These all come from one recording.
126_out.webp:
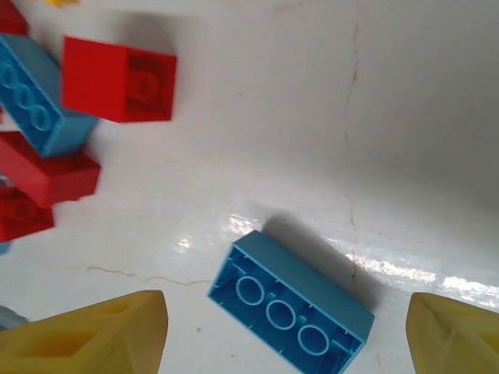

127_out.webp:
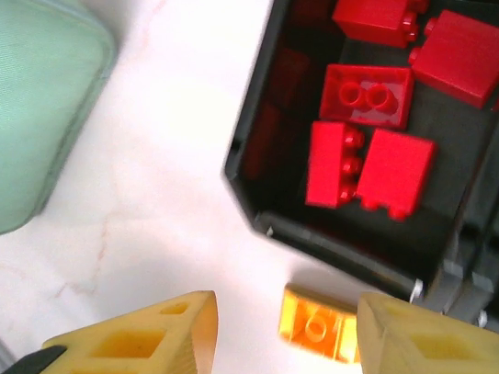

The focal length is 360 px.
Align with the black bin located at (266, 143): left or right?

Left

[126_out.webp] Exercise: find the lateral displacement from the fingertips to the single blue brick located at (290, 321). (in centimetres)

Right by 0.2cm

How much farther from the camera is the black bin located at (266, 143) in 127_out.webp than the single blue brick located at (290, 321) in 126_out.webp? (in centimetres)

5.2cm

